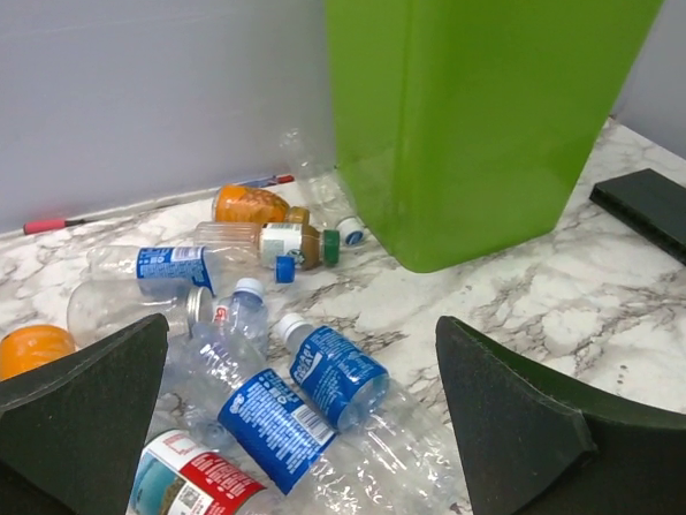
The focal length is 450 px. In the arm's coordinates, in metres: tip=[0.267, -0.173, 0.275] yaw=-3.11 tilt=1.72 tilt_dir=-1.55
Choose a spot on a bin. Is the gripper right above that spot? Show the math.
Bin: at (467, 115)
Where the gripper would land: below the picture
Offset right in the picture ≈ 0.137 m
Offset up in the picture ≈ 0.291 m
Picture right, in the arm's axes = (cos(yaw), sin(yaw)) = (cos(-3.11), sin(-3.11)) = (-1.000, -0.032)
Picture up, in the arm's axes = (-sin(yaw), cos(yaw)) = (0.032, -1.000)
Move = offset right × picture right + offset up × picture up = 0.137 × (-1.000, -0.032) + 0.291 × (0.032, -1.000) = (-0.128, -0.295) m
Target = tip + move = (0.267, -0.173) + (-0.128, -0.295) = (0.139, -0.468) m
Length of the move = √((-0.128)² + (-0.295)²) = 0.322 m
Lined up (within 0.02 m)? 0.322 ≥ 0.02, so no
